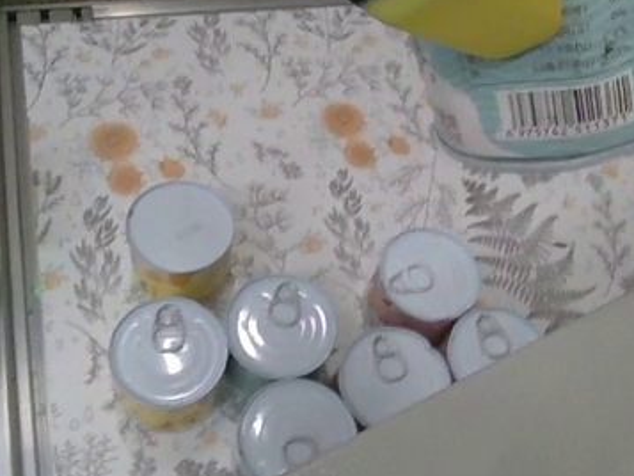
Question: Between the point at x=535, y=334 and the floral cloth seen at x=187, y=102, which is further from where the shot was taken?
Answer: floral cloth seen at x=187, y=102

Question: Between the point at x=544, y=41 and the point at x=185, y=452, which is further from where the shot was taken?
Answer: point at x=185, y=452

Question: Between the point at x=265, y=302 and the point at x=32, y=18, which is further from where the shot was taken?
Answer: point at x=32, y=18

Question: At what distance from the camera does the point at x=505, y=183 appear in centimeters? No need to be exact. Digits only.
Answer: 63

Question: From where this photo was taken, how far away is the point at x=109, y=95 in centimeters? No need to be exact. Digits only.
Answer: 61

